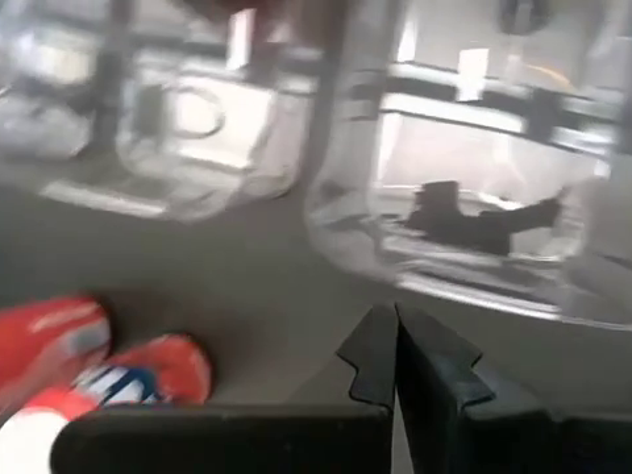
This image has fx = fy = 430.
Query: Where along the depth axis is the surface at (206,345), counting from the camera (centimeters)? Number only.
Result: 34.6
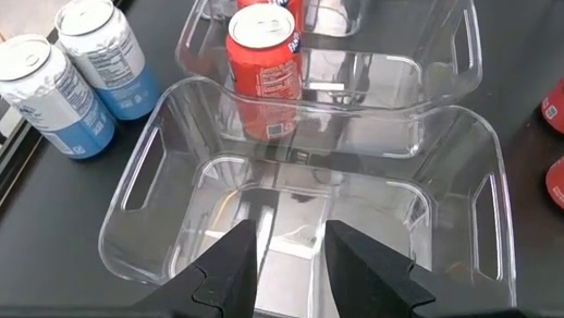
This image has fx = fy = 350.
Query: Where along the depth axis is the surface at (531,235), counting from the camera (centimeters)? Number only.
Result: 32.4
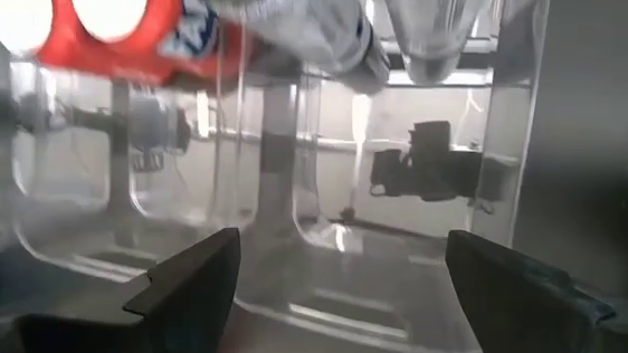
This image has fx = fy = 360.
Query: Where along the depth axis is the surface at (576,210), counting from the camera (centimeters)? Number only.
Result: 25.9
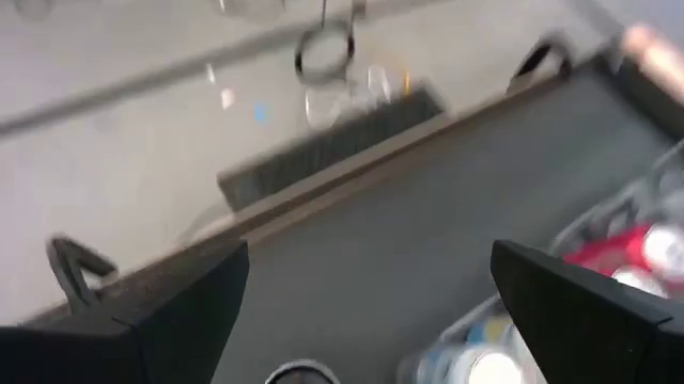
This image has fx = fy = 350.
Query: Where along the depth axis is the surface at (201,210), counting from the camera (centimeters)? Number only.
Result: 124.7
